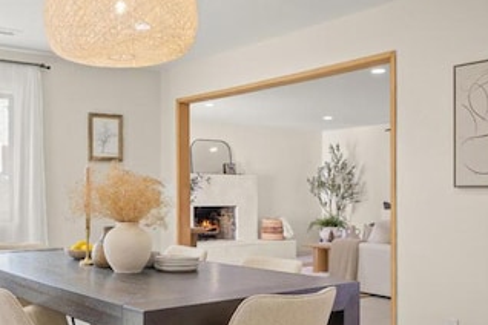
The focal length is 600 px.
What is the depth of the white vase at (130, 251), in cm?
275.0
